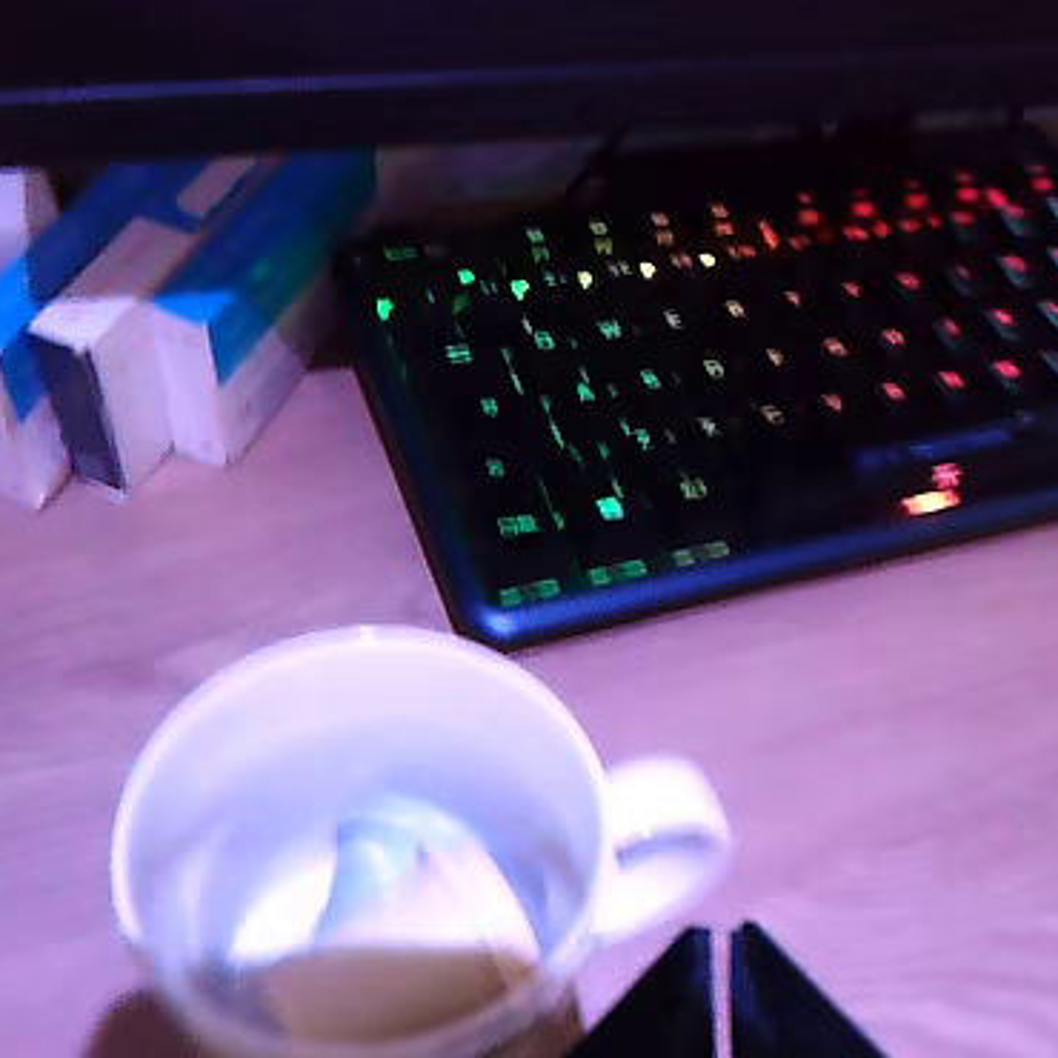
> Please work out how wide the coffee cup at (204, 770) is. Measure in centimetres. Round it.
8
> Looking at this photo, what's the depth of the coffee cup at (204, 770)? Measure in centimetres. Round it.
23
